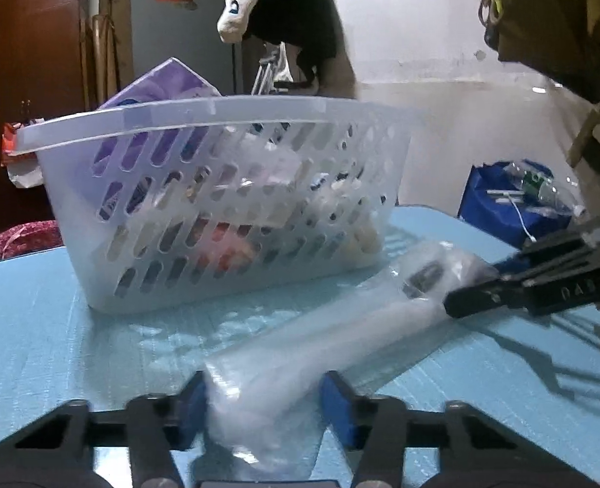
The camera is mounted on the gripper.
Question: Compared with the wooden wardrobe @ <22, 49>, is the blue table @ <22, 322> farther from the camera?
Answer: nope

Question: Is the separation between the blue bag @ <484, 212> and the camera under 40 centimetres?
Answer: nope

Question: depth of the purple pack @ <159, 88>
(Unit: centimetres) Roughly is fine.
Answer: 23 centimetres

Question: The surface at <421, 354> — depth? (Unit: centimetres) Roughly is fine.
Answer: 19 centimetres

Question: Say which is nearer to the lens: the surface at <520, 148> or the surface at <114, 177>.
Answer: the surface at <114, 177>

Question: I need to know which is nearer the camera, the surface at <7, 190> or the surface at <465, 38>.
Answer: the surface at <465, 38>

